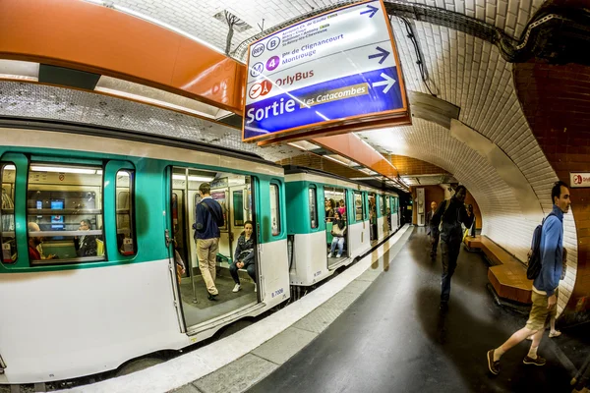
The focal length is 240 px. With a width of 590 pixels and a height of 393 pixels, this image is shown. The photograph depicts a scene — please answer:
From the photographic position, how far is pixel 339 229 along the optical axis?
7.87m

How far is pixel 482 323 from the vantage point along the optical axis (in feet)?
11.2

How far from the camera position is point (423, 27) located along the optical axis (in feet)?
8.00

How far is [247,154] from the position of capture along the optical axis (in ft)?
13.3

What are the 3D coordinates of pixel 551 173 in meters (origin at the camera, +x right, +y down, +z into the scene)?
(3.26, -0.29, 3.06)

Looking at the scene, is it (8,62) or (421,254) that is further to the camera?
(421,254)

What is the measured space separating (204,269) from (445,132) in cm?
612

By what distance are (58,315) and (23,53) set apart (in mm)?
2300

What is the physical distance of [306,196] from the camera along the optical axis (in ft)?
18.4

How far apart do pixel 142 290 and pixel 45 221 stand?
3.82ft

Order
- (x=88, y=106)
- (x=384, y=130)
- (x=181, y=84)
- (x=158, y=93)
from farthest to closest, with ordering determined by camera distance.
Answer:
(x=384, y=130) > (x=88, y=106) > (x=158, y=93) > (x=181, y=84)

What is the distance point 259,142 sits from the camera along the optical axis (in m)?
2.64

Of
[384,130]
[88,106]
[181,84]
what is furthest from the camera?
[384,130]

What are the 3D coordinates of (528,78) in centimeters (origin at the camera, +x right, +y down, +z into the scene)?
(251, -128, 259)

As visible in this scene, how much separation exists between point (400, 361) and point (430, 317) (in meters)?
1.34

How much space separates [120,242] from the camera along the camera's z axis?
269 centimetres

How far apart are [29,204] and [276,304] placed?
3.57 m

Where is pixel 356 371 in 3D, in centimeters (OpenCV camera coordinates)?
(65, 185, 253)

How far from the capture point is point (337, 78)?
2115 mm

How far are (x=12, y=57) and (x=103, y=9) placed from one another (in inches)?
31.6

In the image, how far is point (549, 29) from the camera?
1.71 metres

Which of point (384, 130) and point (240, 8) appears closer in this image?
point (240, 8)

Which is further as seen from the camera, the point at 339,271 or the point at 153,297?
the point at 339,271
